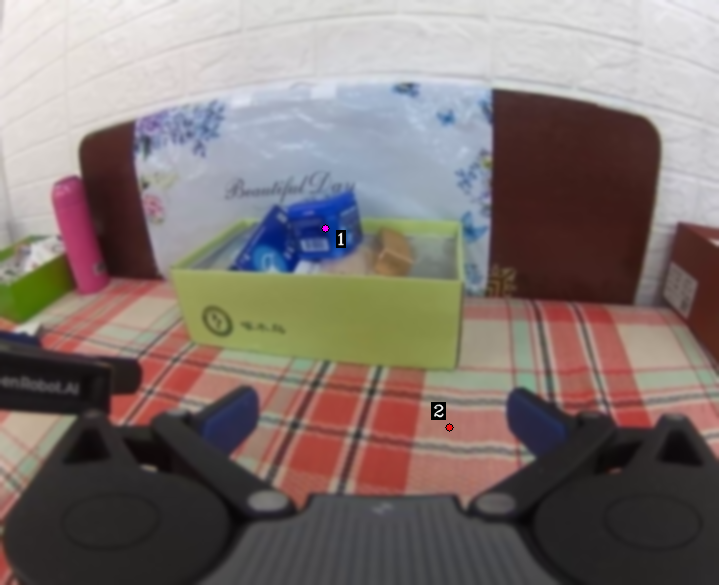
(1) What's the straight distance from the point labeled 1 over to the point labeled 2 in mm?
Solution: That's roughly 210 mm.
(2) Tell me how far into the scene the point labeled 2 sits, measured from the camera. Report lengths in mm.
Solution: It's roughly 278 mm from the lens.
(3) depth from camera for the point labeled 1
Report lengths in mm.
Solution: Somewhere near 363 mm.
